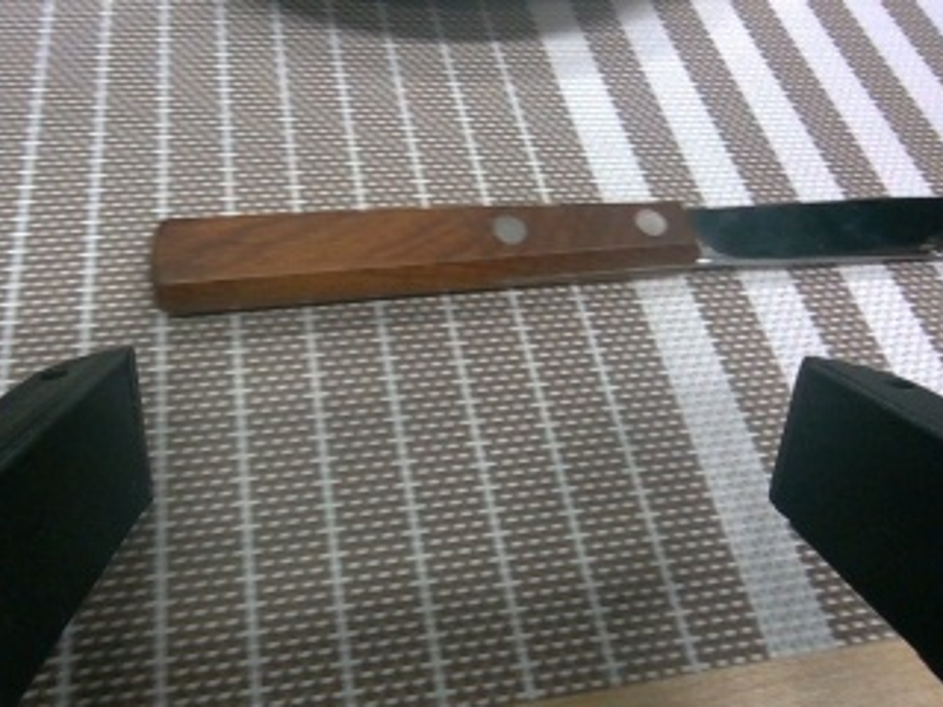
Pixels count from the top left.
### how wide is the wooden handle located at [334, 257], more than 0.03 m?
No.

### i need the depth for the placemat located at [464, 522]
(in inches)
4.0 in.

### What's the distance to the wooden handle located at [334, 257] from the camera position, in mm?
109 mm.

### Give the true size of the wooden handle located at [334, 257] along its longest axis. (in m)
0.100 m.

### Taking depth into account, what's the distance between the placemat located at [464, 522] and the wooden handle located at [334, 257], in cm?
4.9 cm.

